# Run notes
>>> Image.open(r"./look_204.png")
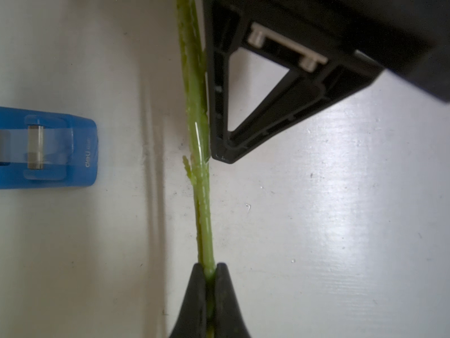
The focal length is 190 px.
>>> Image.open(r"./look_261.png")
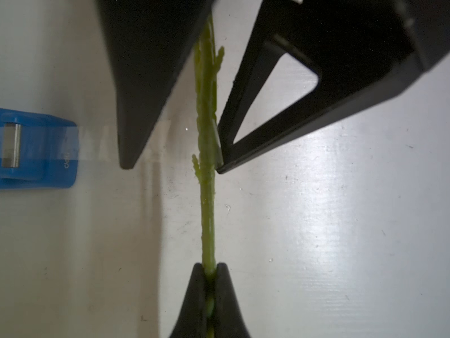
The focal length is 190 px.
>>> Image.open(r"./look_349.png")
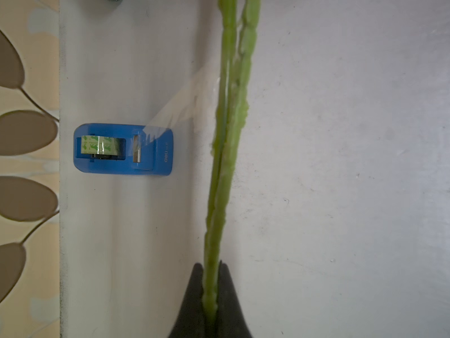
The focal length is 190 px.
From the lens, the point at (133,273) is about 244 mm away.
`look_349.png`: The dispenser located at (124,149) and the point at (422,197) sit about 251 mm from each other.
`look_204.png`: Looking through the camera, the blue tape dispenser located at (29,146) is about 108 mm away.
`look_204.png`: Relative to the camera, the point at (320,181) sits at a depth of 152 mm.
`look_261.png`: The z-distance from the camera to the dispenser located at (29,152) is 111 mm.
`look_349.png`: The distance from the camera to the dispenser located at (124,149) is 197 mm.
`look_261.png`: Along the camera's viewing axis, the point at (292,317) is 157 mm out.
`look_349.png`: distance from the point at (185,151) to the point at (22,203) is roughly 315 mm
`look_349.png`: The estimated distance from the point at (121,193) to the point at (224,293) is 229 mm.
